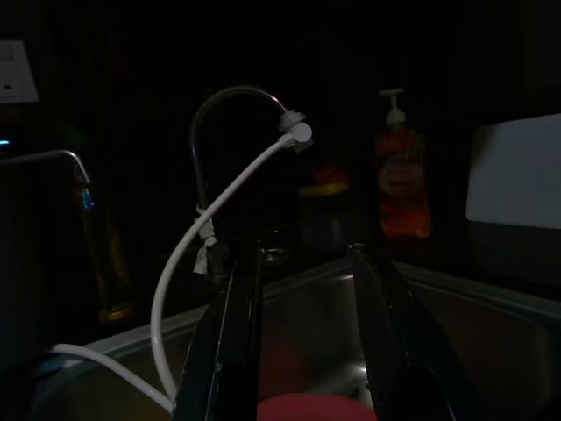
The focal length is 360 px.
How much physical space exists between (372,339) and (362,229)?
60.6cm

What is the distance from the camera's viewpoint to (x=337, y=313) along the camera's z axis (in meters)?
0.574

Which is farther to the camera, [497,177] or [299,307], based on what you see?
[497,177]

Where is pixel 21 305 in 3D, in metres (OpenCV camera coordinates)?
(-0.283, 0.111, 0.385)

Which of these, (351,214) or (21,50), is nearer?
(21,50)

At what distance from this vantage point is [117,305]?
484 millimetres

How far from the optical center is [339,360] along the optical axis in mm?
577

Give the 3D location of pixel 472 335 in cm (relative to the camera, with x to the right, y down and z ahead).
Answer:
(23.6, 16.1, 43.3)

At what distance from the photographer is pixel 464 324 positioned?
0.443 metres

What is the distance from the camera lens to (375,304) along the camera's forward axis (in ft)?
0.269

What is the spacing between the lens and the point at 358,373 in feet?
1.884

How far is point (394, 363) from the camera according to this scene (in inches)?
2.67

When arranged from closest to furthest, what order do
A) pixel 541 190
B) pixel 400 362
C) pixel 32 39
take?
pixel 400 362 → pixel 32 39 → pixel 541 190

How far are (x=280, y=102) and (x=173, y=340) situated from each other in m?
0.359

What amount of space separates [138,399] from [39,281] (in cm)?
18.0

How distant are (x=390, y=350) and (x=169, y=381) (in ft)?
0.945

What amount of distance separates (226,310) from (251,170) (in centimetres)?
42.1

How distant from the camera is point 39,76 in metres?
0.488

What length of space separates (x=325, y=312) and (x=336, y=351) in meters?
0.069

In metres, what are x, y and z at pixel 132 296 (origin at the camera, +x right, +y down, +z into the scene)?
(-0.210, 0.131, 0.501)

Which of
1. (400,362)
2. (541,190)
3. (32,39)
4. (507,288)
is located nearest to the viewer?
(400,362)

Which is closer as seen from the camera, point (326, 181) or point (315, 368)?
point (315, 368)

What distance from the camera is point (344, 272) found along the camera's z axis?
1.952 ft
